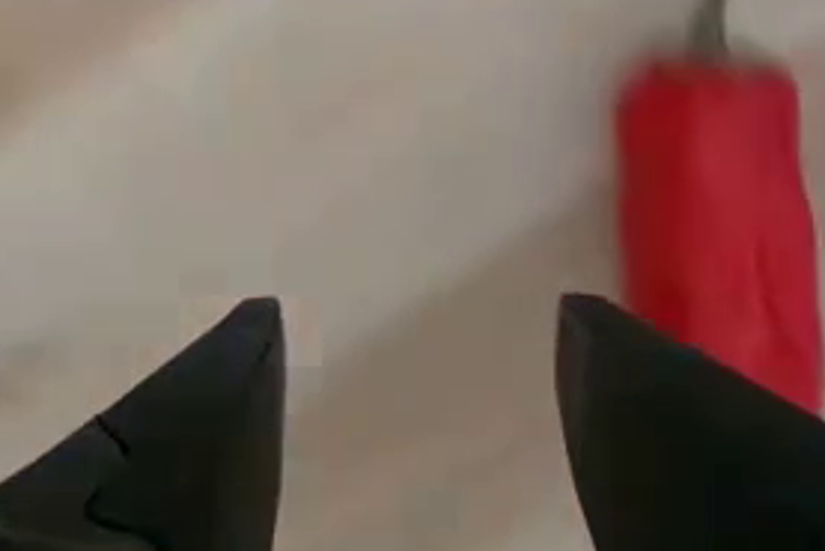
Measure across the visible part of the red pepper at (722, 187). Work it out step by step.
Real size ≈ 3.8 cm
Opposite edges: (620, 195), (801, 182)
Size in the image = √((801 − 620)² + (195 − 182)²) = 181 px
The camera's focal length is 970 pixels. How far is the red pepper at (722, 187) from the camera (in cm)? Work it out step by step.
Distance = focal length × real size ÷ size in the image = 970 × 3.8 ÷ 181 = 20.4 cm
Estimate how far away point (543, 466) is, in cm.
24.6
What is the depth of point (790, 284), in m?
0.211
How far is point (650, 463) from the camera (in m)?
0.081
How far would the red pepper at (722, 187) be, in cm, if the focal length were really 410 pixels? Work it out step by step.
Distance = focal length × real size ÷ size in the image = 410 × 3.8 ÷ 181 = 8.6 cm
